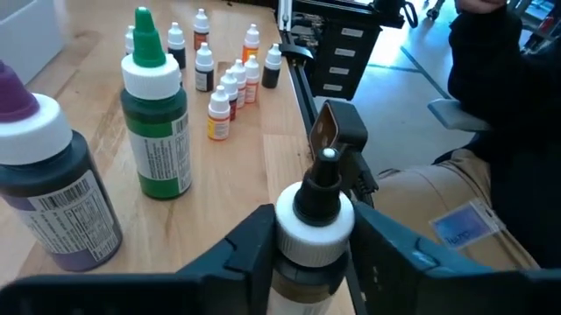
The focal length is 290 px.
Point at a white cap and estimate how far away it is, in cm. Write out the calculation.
Pixel: (176, 40)
Endpoints: (176, 22), (176, 49)
Size in the image = 49 - 22 = 27 px
Actual size ≈ 2.9 cm
Distance = focal length × actual size / size in the image = 290 × 2.9 / 27 = 31.1 cm
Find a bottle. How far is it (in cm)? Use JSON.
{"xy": [152, 94], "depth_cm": 14.5}
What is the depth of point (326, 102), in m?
0.241
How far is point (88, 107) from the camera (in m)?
0.254
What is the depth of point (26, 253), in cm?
16.1
